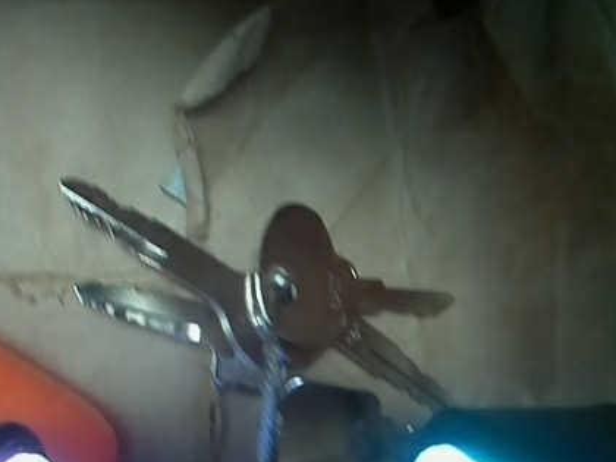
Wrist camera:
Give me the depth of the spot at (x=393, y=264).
121 mm
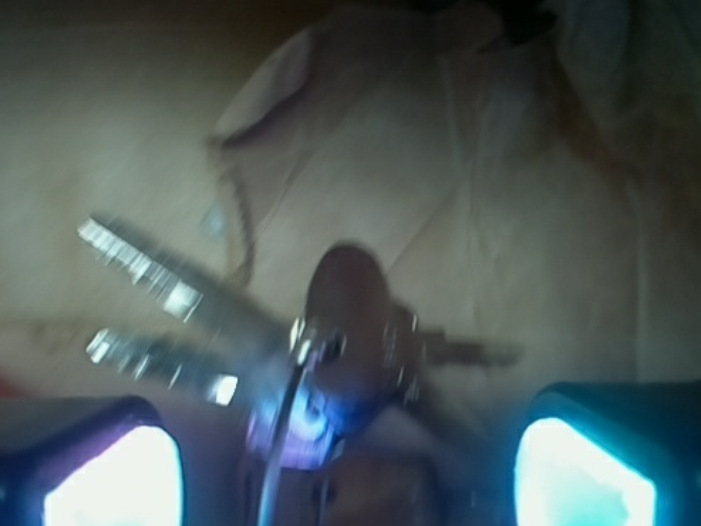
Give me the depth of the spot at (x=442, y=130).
104 mm
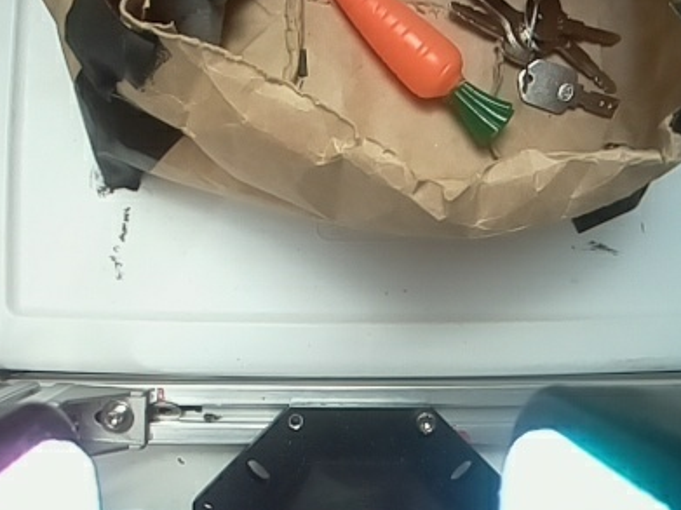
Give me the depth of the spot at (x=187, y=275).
271 mm
